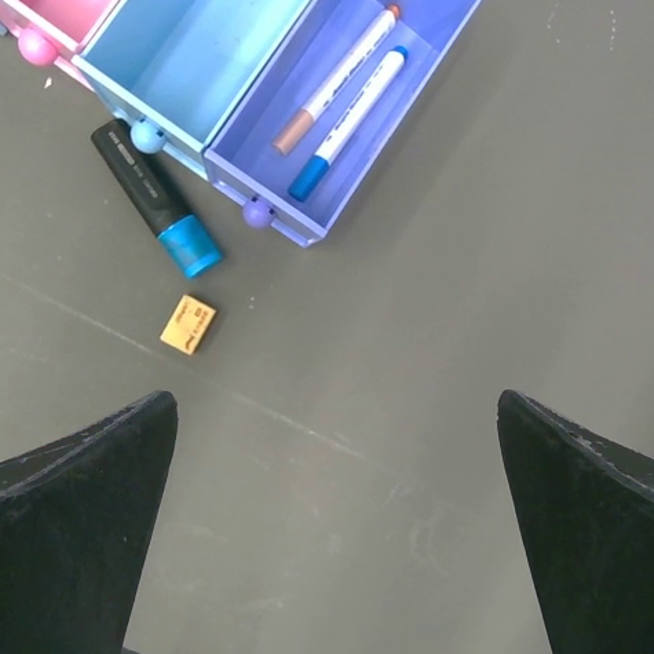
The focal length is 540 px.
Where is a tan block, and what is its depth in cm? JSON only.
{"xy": [189, 324], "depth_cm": 33.9}
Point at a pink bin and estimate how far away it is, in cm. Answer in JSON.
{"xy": [57, 32], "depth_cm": 25.9}
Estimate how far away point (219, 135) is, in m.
0.276
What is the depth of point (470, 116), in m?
0.377
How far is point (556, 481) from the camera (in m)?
0.109
